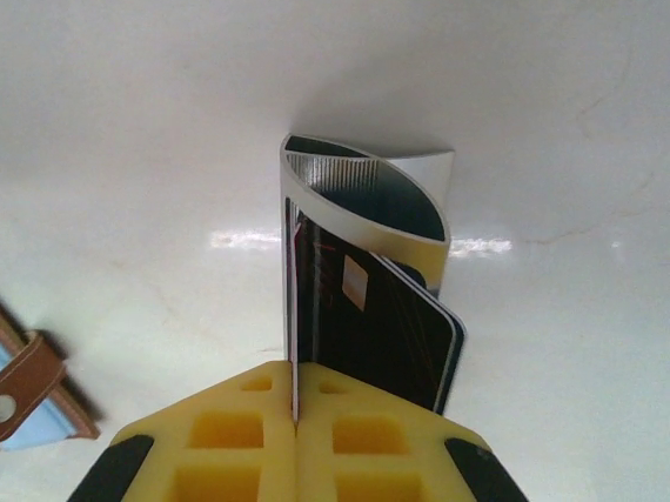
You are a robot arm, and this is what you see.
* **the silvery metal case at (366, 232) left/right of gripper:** right
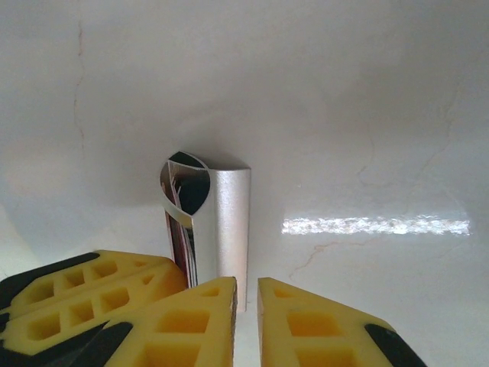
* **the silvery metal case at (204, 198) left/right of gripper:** left
